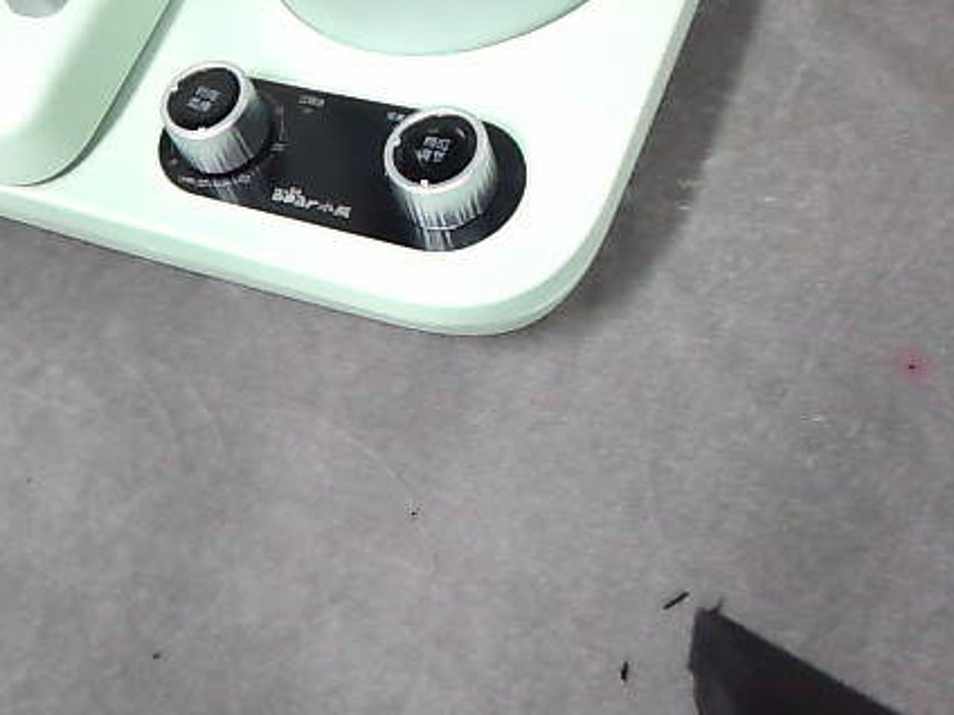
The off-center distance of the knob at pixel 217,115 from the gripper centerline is 3.9 centimetres to the left.
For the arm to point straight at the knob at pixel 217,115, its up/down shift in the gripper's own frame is 4.0 centimetres up.
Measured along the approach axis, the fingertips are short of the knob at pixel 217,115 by 24.8 centimetres.
